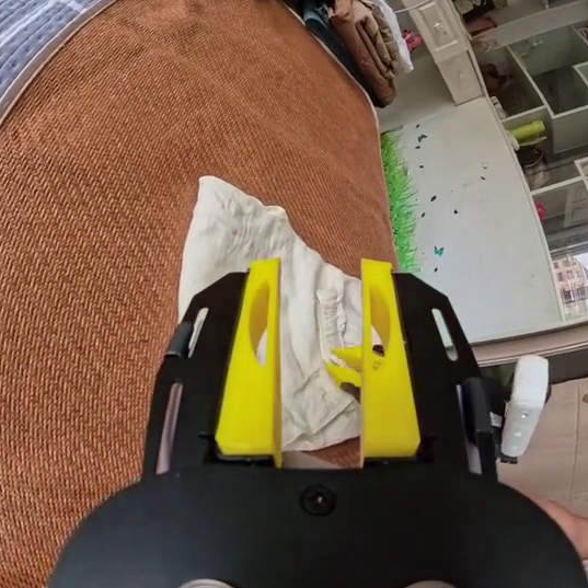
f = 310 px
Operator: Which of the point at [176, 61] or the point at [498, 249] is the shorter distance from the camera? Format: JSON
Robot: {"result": "point at [176, 61]"}
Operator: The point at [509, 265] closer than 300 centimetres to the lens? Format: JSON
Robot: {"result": true}
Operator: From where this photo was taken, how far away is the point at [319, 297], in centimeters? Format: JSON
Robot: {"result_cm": 52.3}
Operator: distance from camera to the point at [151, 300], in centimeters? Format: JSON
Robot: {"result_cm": 31.0}
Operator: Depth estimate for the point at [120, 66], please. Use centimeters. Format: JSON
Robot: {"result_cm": 29.8}
